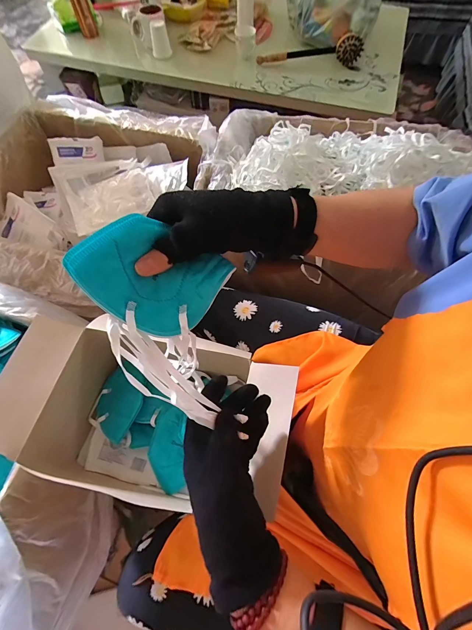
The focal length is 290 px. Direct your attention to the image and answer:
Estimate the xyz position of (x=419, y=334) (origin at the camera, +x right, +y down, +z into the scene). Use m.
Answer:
(0.165, 0.018, 0.263)

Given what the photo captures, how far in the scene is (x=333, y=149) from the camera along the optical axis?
662 millimetres

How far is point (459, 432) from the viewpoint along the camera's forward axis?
18.9 centimetres

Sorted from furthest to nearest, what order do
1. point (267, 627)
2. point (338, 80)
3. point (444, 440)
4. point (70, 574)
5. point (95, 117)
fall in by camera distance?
point (338, 80), point (95, 117), point (70, 574), point (267, 627), point (444, 440)

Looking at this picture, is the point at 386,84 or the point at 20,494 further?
the point at 386,84

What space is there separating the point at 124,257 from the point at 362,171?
56.2 centimetres

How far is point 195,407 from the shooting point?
28.8 centimetres

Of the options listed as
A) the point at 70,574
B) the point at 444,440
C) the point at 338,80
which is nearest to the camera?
the point at 444,440

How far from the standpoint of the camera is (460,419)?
0.635ft

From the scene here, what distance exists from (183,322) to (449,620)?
0.26m

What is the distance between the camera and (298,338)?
0.50 m

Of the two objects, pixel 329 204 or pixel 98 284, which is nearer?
pixel 98 284

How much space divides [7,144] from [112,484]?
0.81m

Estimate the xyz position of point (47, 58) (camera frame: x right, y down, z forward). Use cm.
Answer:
(-70.7, -96.3, 109.6)

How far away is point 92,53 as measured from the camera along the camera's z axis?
1166 mm

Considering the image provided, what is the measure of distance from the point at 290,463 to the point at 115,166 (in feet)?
2.34

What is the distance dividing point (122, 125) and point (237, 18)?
73.2cm

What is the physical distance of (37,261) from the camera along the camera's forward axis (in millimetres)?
576

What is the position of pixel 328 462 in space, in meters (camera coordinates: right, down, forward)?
(0.108, 0.172, 0.341)

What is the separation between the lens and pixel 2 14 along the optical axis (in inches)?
71.76

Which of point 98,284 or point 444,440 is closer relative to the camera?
point 444,440

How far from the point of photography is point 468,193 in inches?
9.95

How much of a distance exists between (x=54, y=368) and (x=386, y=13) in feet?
6.04
